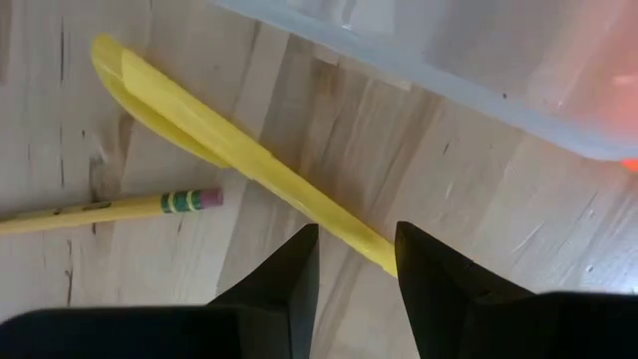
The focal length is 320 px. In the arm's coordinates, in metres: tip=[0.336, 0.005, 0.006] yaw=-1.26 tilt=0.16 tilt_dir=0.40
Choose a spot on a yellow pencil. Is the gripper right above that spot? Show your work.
Yellow pencil: pixel (186, 200)
Spot straight below the gripper: (354, 227)
Error right in the picture ~ -0.060 m
Error up in the picture ~ 0.010 m
Picture right, in the arm's axes = (cos(yaw), sin(yaw)) = (cos(-1.26), sin(-1.26)) = (0.306, -0.952)
Picture up, in the arm's axes = (-sin(yaw), cos(yaw)) = (0.952, 0.306)
Move = error right * picture right + error up * picture up = -0.060 * (0.306, -0.952) + 0.010 * (0.952, 0.306) = (-0.009, 0.060) m
Goal = tip + move = (0.336, 0.005) + (-0.009, 0.060) = (0.327, 0.065) m
Distance to move = sqrt((-0.009)**2 + 0.060**2) = 0.061 m
Lined up (within 0.02 m)? 0.061 >= 0.02, so no
